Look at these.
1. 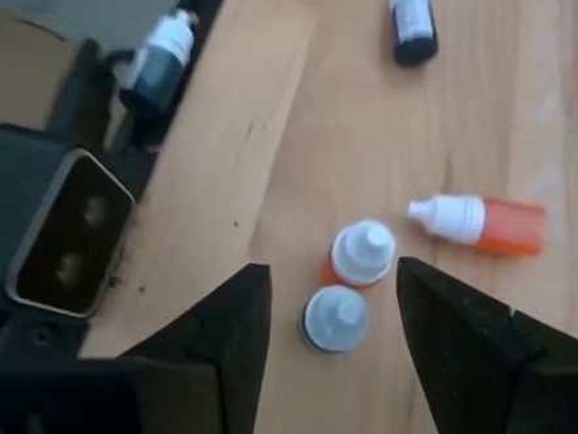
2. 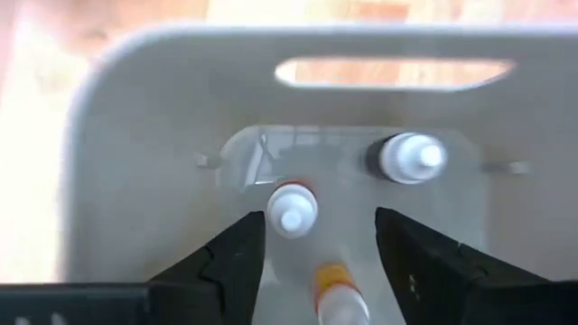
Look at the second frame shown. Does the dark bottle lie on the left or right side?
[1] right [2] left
1
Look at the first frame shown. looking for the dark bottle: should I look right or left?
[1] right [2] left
2
